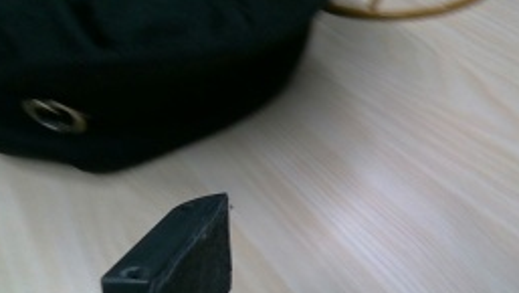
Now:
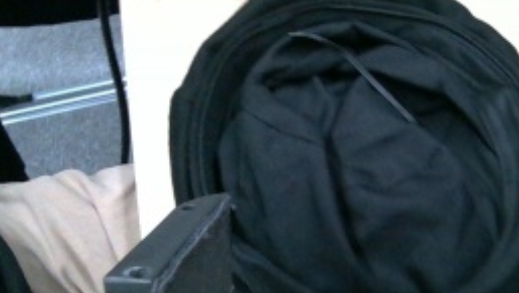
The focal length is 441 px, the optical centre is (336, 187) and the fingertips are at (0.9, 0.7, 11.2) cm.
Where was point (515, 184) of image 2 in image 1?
[262, 5]
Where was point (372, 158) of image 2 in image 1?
[127, 7]
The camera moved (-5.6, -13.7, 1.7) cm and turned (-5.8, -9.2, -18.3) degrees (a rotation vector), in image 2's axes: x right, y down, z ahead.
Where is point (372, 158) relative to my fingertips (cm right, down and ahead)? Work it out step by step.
Same point in image 1: (127, 7)
Lens distortion: small
Without the rotation = (127, 7) rotated by (5.8, 9.2, 18.3) degrees = (271, -83)
Shift in y = -83 - 158 = -241 px
Pixels from centre = -83 - 187 = -270 px
Depth = (focal length × move down - pixels from centre × move ahead) / shift = (441 × (-13.7) - (-270) × 1.7) / (-241) = (-6041.7 - (-459)) / (-241) = -5582.7 / (-241) = 23.2 cm
Right of the camera = (x - centre x) × depth / focal length = (372 - 336) × 23.2 / 441 = 1.9 cm
Down from the camera = (y - centre y) × depth / focal length = (158 - 187) × 23.2 / 441 = -1.5 cm
From the fingertips = (right, down, depth) - fingertips = (1.9, -1.5, 23.2) - (0.9, 0.7, 11.2) = (1.0, -2.2, 12.0) cm
Between the fingers? no
